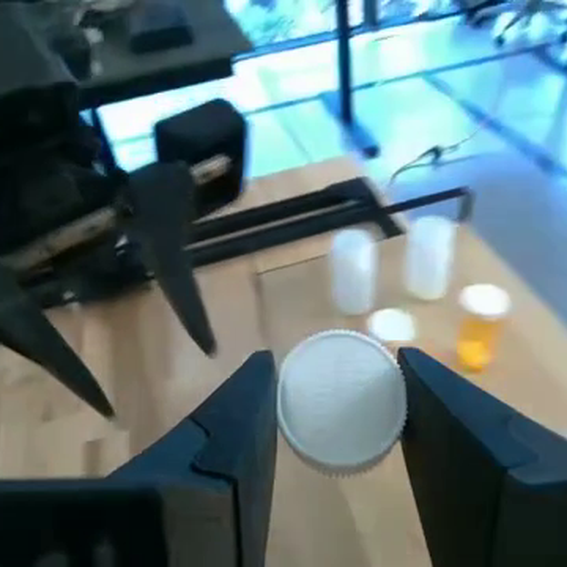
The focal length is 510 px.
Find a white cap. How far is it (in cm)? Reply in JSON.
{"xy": [340, 391], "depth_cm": 9.5}
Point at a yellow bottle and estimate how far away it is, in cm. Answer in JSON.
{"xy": [485, 300], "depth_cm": 30.9}
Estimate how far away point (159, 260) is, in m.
0.202
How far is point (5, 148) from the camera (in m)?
0.187
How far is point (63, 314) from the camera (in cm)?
64.3
